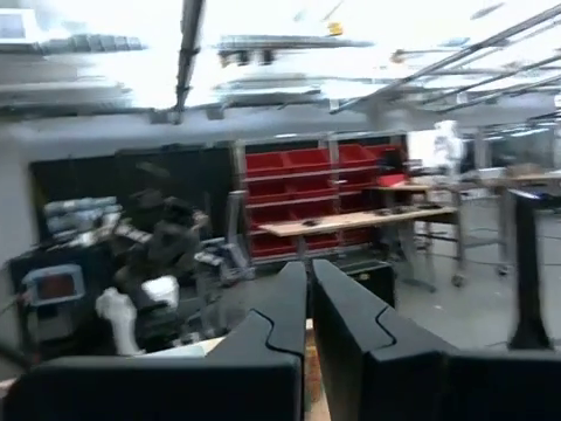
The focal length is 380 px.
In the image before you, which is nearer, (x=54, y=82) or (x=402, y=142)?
(x=54, y=82)

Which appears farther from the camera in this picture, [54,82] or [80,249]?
[54,82]

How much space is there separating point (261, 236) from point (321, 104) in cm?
207.4

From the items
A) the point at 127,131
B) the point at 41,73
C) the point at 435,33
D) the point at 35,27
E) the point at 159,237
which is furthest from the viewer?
the point at 127,131

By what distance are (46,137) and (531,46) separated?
604.1 cm

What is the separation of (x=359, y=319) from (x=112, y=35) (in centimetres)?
418.5

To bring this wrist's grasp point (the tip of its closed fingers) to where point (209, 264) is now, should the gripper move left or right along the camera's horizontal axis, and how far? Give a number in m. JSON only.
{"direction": "left", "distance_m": 0.124}

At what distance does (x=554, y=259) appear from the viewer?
4368 millimetres

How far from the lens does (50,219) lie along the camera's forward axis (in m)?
2.556

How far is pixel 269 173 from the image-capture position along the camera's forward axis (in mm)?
4799

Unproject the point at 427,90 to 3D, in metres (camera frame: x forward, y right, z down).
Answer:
(5.367, 2.048, -1.677)

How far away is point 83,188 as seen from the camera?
14.921ft

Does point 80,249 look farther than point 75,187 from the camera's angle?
No

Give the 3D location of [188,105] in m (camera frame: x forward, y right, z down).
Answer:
(4.881, -1.197, -1.361)

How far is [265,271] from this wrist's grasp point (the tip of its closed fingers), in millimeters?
4511

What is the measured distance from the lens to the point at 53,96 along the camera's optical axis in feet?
13.799

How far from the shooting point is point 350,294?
8.3 centimetres

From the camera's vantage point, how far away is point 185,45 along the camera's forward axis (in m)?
3.579

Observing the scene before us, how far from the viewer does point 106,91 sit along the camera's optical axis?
430.8cm

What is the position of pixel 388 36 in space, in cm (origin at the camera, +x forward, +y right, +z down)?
(434.6, 122.7, -197.7)

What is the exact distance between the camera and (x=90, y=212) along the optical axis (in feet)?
8.615

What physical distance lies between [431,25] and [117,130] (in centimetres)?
392.1

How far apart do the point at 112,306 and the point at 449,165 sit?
414.8cm

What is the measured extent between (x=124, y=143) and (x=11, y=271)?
2.604 metres

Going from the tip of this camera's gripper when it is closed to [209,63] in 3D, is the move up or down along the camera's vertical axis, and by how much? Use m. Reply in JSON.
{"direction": "up", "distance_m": 1.702}

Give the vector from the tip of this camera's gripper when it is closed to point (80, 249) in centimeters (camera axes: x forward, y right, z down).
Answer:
(243.0, -138.5, 25.0)

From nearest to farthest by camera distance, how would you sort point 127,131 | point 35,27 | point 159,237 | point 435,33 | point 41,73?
point 159,237
point 35,27
point 41,73
point 435,33
point 127,131
